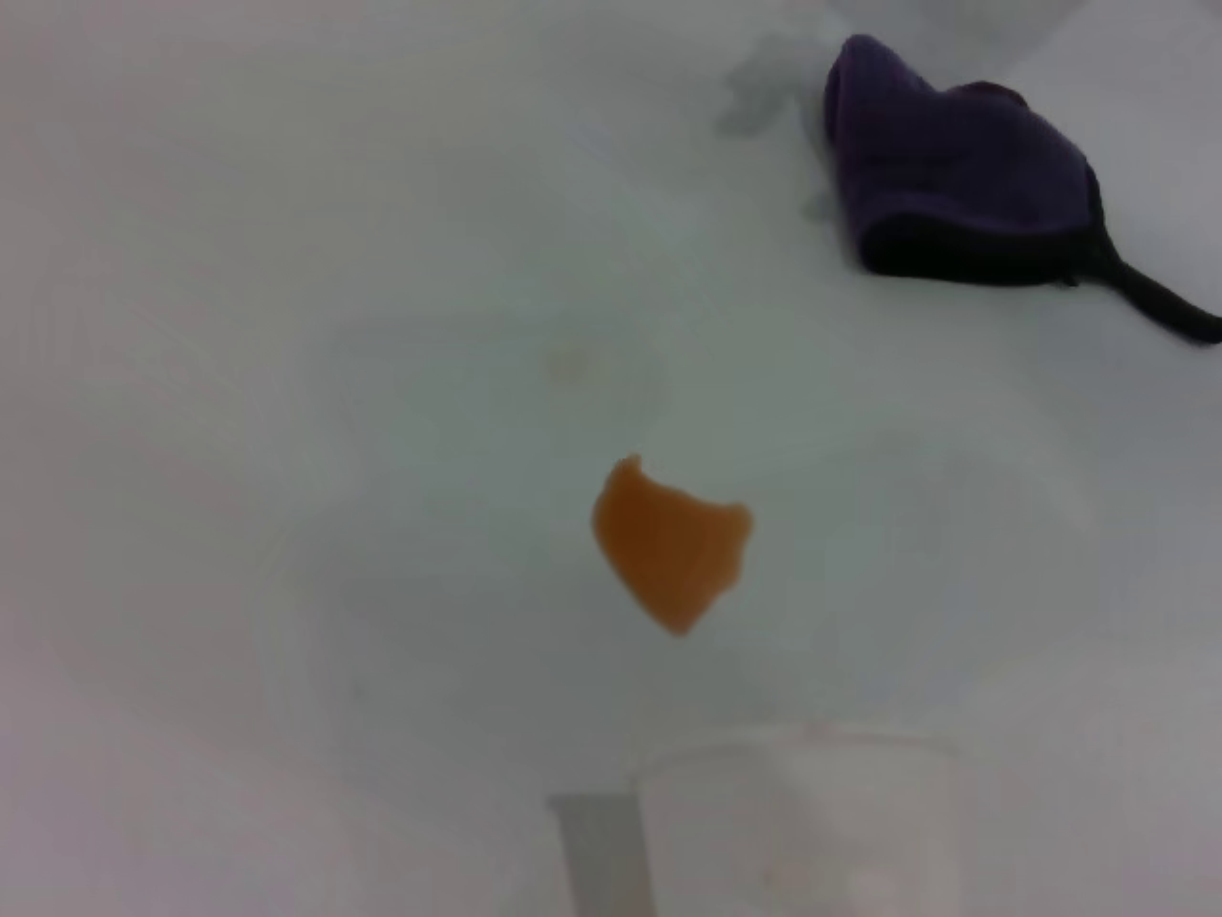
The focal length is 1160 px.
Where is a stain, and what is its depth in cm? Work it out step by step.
Location: (673, 545)
Opposite edges: (594, 516), (734, 582)
Span in pixels = √((734 - 594)² + (582 - 516)²) = 155 px
True span ≈ 4.4 cm
Depth = focal length · true span / span in pixels = 1160 · 4.4 / 155 = 32.9 cm
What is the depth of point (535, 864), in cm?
27.1
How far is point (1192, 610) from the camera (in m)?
0.354
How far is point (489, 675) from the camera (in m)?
0.296
